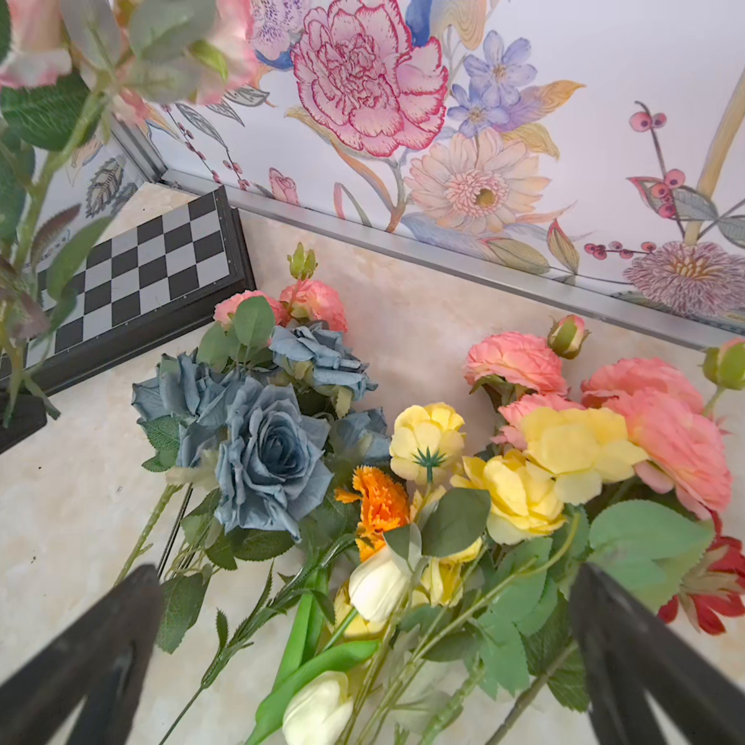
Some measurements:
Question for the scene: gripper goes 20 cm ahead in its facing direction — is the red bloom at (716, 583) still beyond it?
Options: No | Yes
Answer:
No
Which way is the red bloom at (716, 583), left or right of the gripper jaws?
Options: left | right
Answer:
right
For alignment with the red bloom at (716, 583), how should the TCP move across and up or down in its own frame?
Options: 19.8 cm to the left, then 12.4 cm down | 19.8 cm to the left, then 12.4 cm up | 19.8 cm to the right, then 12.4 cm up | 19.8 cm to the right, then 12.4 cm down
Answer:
19.8 cm to the right, then 12.4 cm down
